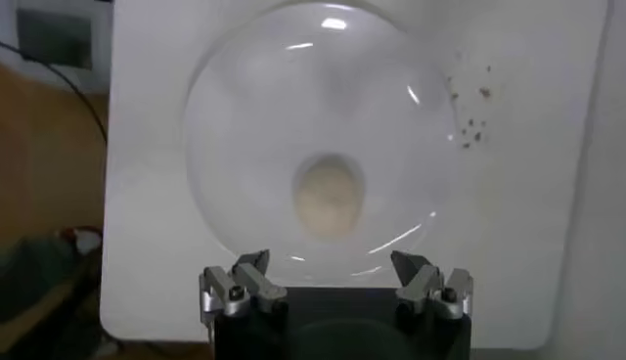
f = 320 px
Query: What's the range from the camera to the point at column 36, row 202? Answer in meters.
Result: The depth is 1.037 m.
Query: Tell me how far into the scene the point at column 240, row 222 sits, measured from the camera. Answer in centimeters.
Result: I'd say 38.9 cm.
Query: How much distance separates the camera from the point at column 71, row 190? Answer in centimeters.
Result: It's 104.5 cm away.
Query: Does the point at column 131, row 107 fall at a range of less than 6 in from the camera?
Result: no
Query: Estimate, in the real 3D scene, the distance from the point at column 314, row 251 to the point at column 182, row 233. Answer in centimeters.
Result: That's roughly 16.3 cm.
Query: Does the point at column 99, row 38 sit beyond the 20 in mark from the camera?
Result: yes
